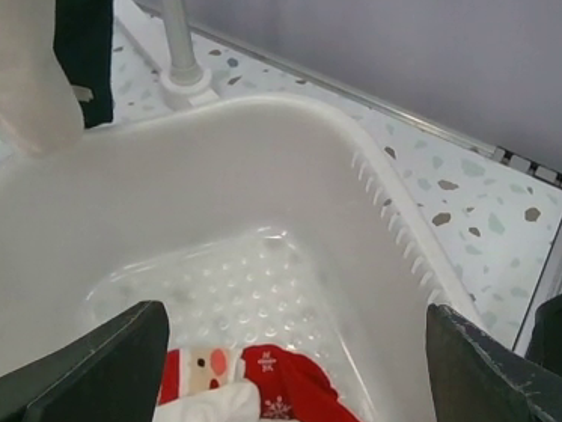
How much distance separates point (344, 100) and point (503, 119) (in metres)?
0.177

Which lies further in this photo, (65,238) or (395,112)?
(395,112)

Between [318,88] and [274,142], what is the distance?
22.3cm

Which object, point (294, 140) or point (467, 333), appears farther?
point (294, 140)

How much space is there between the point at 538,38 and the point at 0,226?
48.3cm

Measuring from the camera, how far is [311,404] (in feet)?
1.383

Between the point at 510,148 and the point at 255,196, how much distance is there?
0.315 meters

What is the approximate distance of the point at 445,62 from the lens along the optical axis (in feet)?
2.015

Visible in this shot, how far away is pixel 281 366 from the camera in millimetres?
427

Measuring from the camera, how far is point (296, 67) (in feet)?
2.326

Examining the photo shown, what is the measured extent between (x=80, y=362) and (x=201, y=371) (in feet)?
1.229

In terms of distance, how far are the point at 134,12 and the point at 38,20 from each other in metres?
0.436

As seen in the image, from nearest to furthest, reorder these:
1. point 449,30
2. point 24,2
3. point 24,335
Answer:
point 24,2 → point 24,335 → point 449,30

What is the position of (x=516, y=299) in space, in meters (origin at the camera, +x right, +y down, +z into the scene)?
(0.212, 0.079, 0.512)

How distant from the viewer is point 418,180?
591 millimetres

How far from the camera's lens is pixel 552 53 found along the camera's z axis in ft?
1.774

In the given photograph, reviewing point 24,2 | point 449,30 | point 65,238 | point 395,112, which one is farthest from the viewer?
point 395,112

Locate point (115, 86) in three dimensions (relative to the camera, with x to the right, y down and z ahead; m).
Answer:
(-0.182, -0.137, 0.667)

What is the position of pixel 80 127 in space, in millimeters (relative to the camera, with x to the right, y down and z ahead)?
(-123, -52, 374)

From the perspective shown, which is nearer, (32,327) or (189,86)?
(32,327)

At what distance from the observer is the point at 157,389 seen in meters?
0.143

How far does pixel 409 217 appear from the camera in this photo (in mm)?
383

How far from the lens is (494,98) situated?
0.612 m
